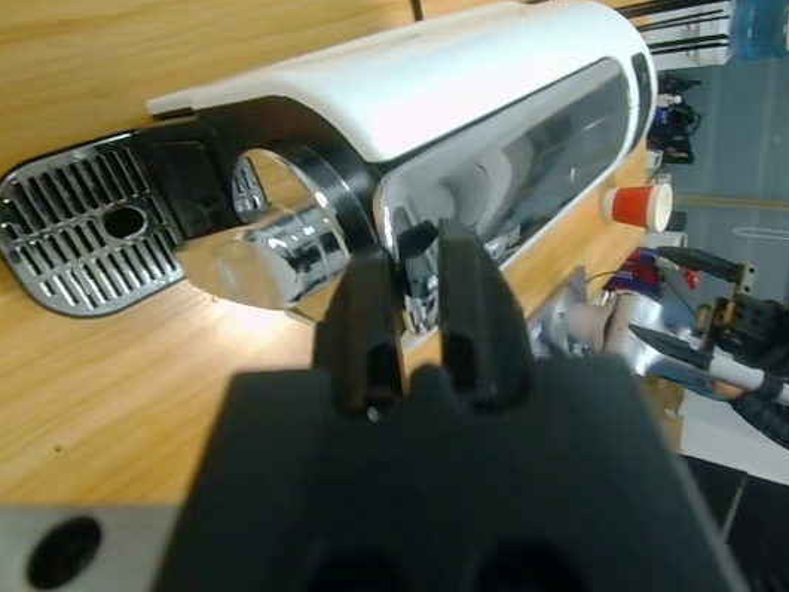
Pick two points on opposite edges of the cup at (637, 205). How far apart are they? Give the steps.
True span ≈ 6.3 cm
Edge pixels: (637, 188), (637, 225)
Apparent span = 225 - 188 = 37 px
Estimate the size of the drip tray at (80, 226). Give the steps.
True span ≈ 8.3 cm
Edge pixels: (45, 157), (122, 308)
Apparent span = √((122 - 45)² + (308 - 157)²) = 169 px
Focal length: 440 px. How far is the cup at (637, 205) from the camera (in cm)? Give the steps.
Distance from the camera = focal length · true span / apparent span = 440 · 6.3 / 37 = 74.9 cm
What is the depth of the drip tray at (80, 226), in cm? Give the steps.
Distance from the camera = focal length · true span / apparent span = 440 · 8.3 / 169 = 21.6 cm
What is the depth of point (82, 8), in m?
0.227
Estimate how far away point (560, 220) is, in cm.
67.5
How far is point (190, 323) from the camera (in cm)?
29.7
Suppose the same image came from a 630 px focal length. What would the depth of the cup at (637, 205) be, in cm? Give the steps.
Distance from the camera = focal length · true span / apparent span = 630 · 6.3 / 37 = 107.3 cm
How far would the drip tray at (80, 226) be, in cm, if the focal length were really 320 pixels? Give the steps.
Distance from the camera = focal length · true span / apparent span = 320 · 8.3 / 169 = 15.7 cm
